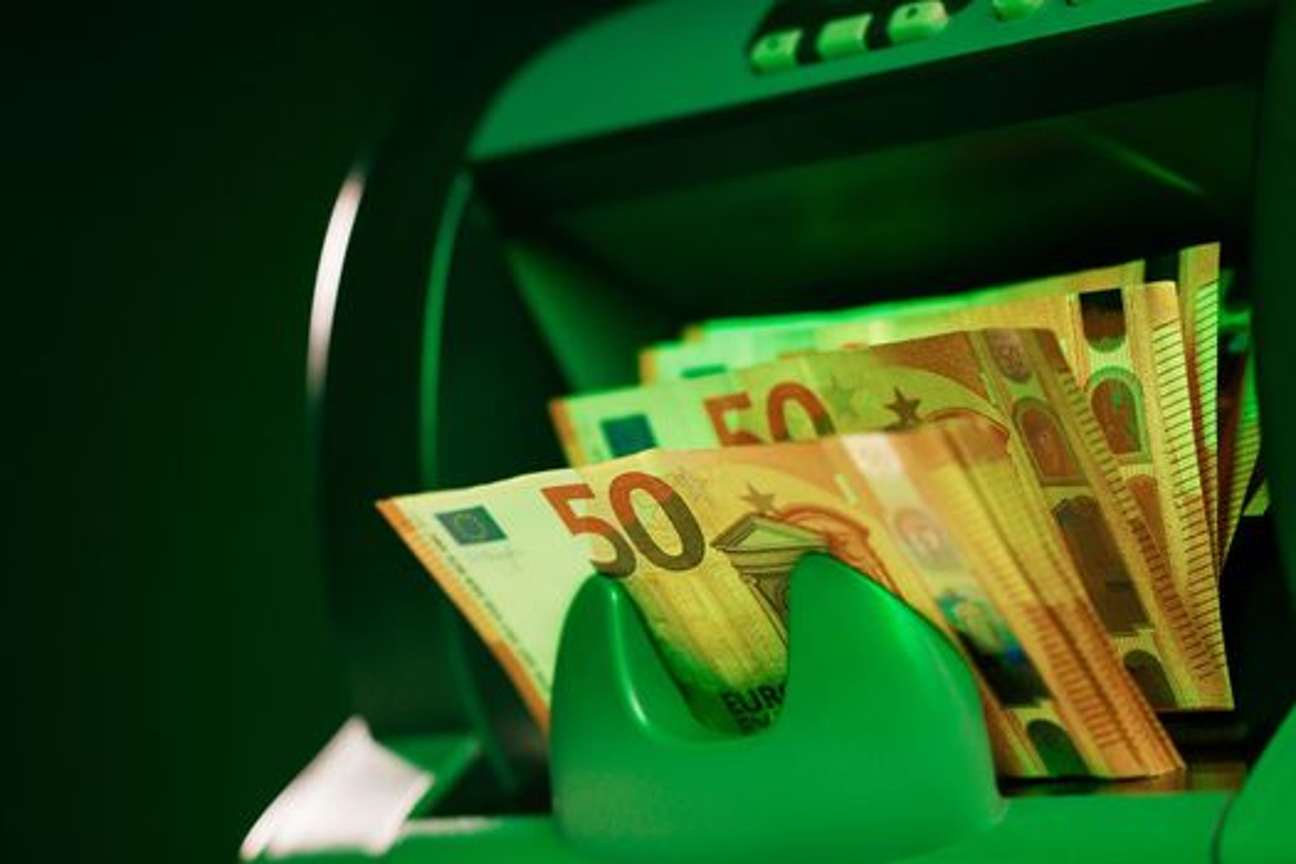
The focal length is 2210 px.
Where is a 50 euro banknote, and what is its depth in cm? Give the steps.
Pixel: (744, 569)
Edge pixels: (381, 509), (1114, 650)
Span in the image = sqrt((1114 - 381)^2 + (650 - 509)^2) = 746 px
True span ≈ 14.4 cm
Distance = focal length * true span / span in the image = 2210 * 14.4 / 746 = 42.7 cm
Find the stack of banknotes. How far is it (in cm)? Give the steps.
Pixel: (907, 490)
Edge pixels: (396, 527), (1255, 482)
Span in the image = sqrt((1255 - 396)^2 + (527 - 482)^2) = 860 px
True span ≈ 17.0 cm
Distance = focal length * true span / span in the image = 2210 * 17.0 / 860 = 43.7 cm
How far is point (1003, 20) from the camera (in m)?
0.460
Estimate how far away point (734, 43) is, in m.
0.497
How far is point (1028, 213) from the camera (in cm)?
51.0
